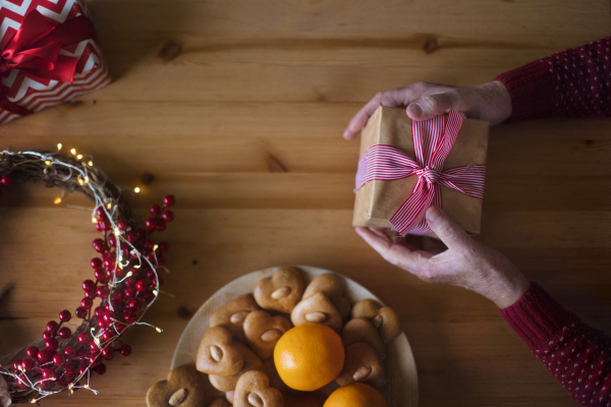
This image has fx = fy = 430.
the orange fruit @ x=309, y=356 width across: 2.9 in
